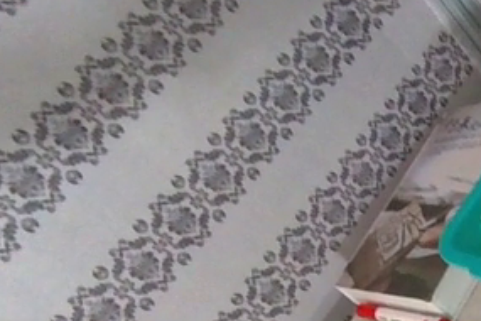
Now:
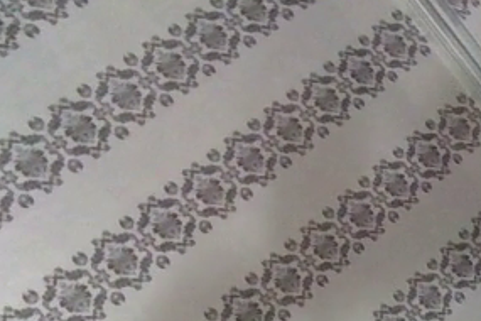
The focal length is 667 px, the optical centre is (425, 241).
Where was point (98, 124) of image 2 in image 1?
out of view
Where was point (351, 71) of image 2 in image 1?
out of view
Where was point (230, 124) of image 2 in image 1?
out of view
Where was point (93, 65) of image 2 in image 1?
out of view
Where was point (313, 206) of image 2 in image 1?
out of view
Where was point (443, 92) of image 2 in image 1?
out of view
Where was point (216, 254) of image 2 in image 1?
out of view
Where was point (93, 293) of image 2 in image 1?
out of view
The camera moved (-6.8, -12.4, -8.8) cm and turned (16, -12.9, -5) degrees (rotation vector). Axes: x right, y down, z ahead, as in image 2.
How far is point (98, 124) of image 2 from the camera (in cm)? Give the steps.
In image 1: out of view, so can't triangulate
Depth by eye ≈ 71.1 cm
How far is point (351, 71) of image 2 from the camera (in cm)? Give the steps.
In image 1: out of view, so can't triangulate
Depth by eye ≈ 82.4 cm
